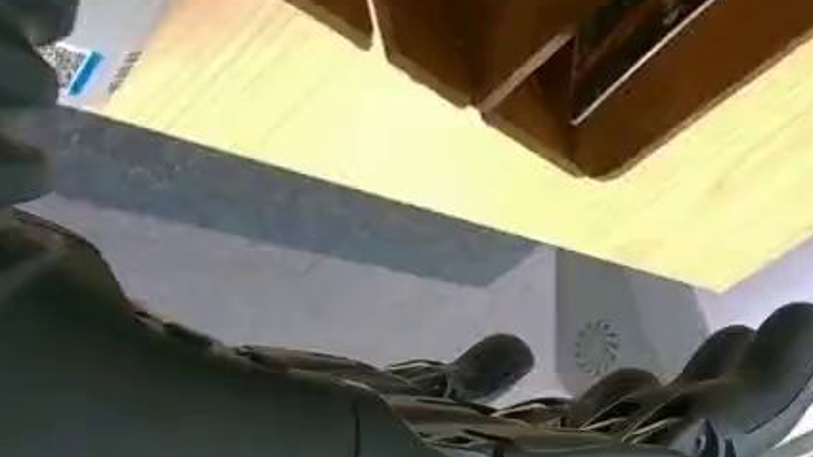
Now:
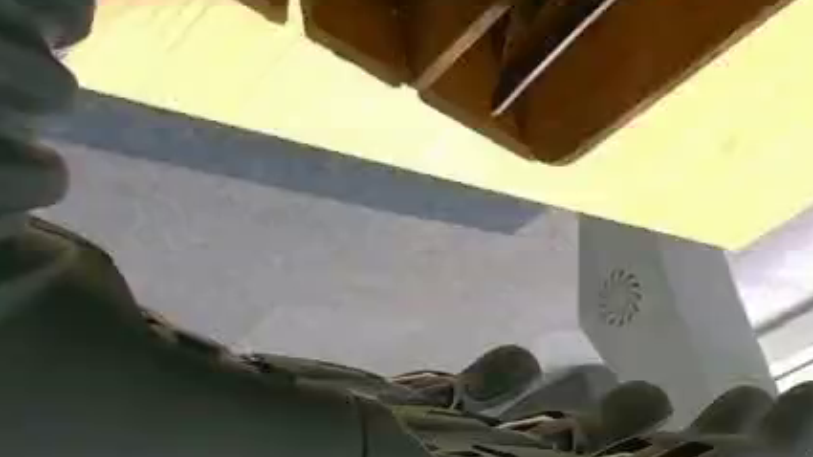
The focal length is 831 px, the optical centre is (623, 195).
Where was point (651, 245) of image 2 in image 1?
[628, 293]
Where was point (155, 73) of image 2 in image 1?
[190, 107]
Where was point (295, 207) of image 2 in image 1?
[266, 259]
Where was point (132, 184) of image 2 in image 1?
[101, 234]
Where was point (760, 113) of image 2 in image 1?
[749, 156]
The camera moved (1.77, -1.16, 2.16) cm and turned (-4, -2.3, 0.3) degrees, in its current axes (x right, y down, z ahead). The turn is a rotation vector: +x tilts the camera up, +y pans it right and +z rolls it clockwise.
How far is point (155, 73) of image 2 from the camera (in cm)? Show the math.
Match in image 1: (190, 107)
Lens distortion: small
With the camera's turn undone = (190, 107) rotated by (4, 2.3, -0.3) degrees = (227, 52)
Disparity in x = 227 - 155 = 72 px
Pixels from centre = 227 - 623 = -396 px
Depth = (focal length · move right - pixels from centre · move ahead) / disparity = (831 · 1.77 - (-396) · 2.16) / 72 = (1470.87 - (-855.36)) / 72 = 2326.23 / 72 = 32.3 cm
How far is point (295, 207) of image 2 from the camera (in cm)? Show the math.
Match in image 1: (266, 259)
Lens distortion: small
With the camera's turn undone = (266, 259) rotated by (4, 2.3, -0.3) degrees = (306, 202)
Disparity in x = 306 - 295 = 11 px
Pixels from centre = 306 - 623 = -317 px
Depth = (focal length · move right - pixels from centre · move ahead) / disparity = (831 · 1.77 - (-317) · 2.16) / 11 = (1470.87 - (-684.72)) / 11 = 2155.59 / 11 = 196.0 cm
